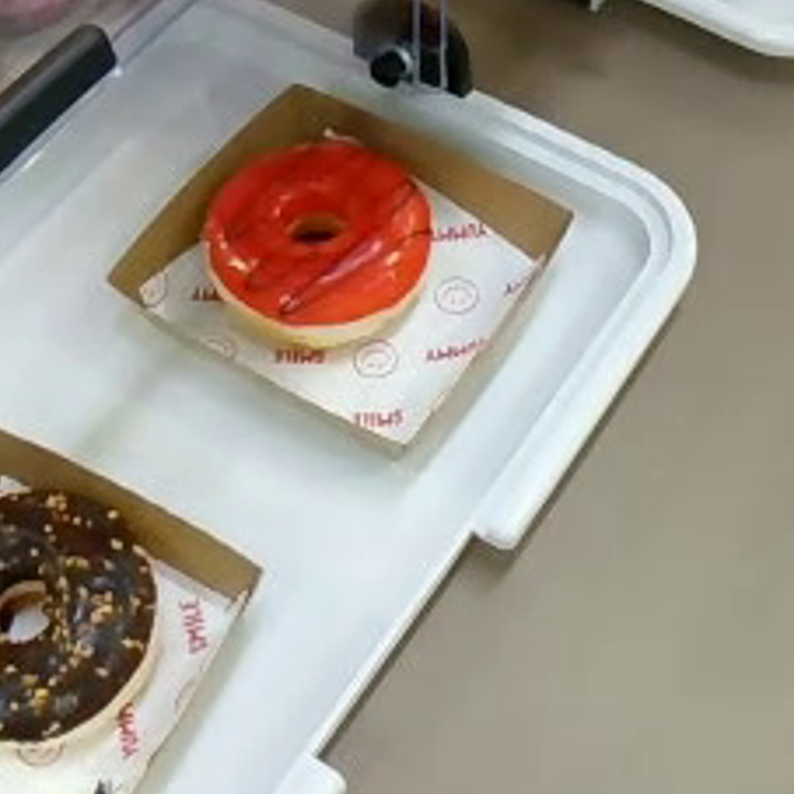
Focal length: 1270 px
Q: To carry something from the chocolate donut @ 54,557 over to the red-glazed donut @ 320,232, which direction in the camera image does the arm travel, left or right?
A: right
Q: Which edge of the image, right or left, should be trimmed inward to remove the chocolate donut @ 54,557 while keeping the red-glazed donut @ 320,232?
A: left
